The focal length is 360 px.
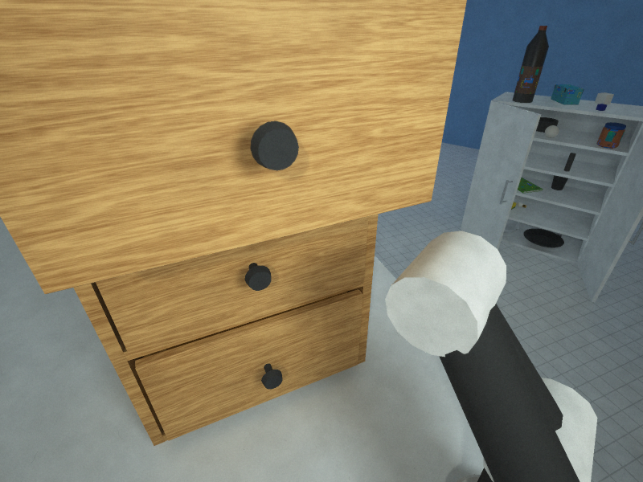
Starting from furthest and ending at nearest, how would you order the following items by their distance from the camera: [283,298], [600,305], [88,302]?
[600,305]
[283,298]
[88,302]

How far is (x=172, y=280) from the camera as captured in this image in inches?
14.02

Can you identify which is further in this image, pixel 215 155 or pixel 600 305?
pixel 600 305

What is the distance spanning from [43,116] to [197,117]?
2.79 inches

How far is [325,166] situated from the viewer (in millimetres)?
250

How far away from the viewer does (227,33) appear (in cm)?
18.5

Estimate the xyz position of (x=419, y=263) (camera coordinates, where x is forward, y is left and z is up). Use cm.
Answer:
(26.8, -7.4, -1.7)

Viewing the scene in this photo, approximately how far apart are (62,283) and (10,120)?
0.314 feet

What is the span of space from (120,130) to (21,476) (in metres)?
0.525

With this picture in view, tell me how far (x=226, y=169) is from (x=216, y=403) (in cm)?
37.4

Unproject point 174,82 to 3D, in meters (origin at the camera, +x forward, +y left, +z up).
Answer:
(0.186, 0.077, 0.083)

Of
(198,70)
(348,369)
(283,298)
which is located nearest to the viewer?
(198,70)

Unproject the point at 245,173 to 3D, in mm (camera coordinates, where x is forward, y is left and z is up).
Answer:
(228, 49, 44)

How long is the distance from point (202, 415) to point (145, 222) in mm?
361

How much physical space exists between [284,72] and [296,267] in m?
0.246

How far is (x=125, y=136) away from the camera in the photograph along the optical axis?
0.622 feet

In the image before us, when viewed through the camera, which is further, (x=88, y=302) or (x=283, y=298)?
(x=283, y=298)

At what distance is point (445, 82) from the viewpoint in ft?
0.842

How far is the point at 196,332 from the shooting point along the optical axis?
402 millimetres

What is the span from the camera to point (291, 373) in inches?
20.08

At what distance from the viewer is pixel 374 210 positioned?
0.289 meters

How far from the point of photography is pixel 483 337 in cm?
25.1
